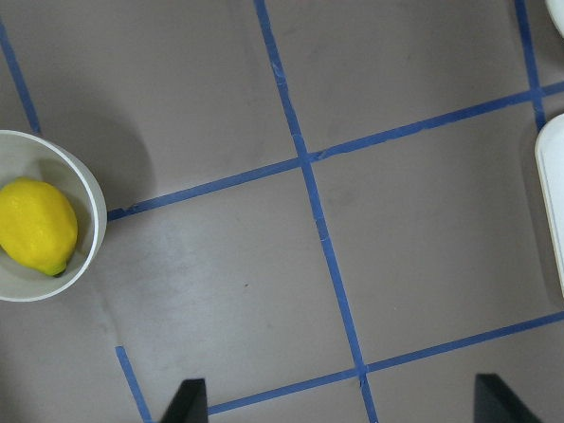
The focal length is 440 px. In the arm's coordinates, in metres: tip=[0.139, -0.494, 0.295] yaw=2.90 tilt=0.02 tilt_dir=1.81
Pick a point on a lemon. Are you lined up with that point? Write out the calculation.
Lemon: pixel (35, 226)
Spot straight below the gripper: (315, 247)
Offset right in the image ≈ -0.250 m
Offset up in the image ≈ 0.036 m
Image right, in the arm's axes = (cos(yaw), sin(yaw)) = (cos(2.90), sin(2.90)) = (-0.971, 0.239)
Image up, in the arm's axes = (-sin(yaw), cos(yaw)) = (-0.239, -0.971)
Move = offset right * image right + offset up * image up = -0.250 * (-0.971, 0.239) + 0.036 * (-0.239, -0.971) = (0.234, -0.095) m
Target = tip + move = (0.139, -0.494) + (0.234, -0.095) = (0.373, -0.589) m
Length of the move = sqrt(0.234^2 + (-0.095)^2) = 0.253 m
Lined up (within 0.02 m)? 0.253 >= 0.02, so no
